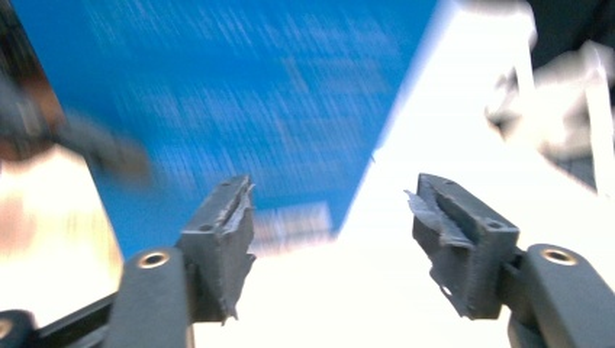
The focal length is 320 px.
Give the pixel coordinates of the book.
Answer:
(254,94)

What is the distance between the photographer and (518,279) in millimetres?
65

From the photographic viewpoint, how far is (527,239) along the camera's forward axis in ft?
0.984

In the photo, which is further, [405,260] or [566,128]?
[566,128]

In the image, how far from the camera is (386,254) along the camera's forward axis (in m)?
0.266

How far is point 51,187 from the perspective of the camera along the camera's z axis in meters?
0.273

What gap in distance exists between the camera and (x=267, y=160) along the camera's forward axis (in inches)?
7.34

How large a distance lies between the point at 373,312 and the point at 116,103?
0.676 feet

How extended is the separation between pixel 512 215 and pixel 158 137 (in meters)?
0.338

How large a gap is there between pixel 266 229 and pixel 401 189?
6.47 inches

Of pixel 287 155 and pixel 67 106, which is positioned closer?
pixel 67 106

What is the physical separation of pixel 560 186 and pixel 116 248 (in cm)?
47.1

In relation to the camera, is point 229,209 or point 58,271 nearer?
point 229,209

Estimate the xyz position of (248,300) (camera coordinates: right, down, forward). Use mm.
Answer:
(-40, 88, 220)

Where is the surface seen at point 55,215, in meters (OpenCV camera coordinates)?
(-0.203, 0.033, 0.252)

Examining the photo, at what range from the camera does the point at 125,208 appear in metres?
0.183

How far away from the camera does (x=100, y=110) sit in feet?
0.467

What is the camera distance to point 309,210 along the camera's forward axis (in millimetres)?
229
